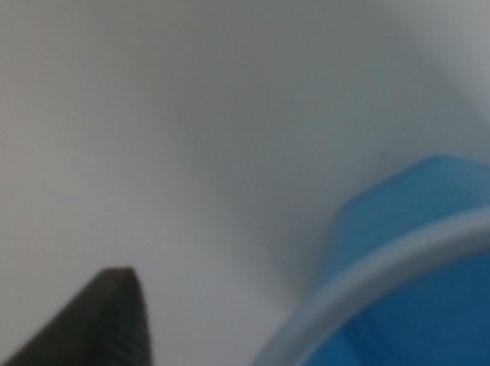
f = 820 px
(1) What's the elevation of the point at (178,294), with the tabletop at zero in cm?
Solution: 0.0 cm
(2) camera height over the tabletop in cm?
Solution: 14.7 cm
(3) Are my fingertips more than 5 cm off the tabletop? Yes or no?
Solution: no
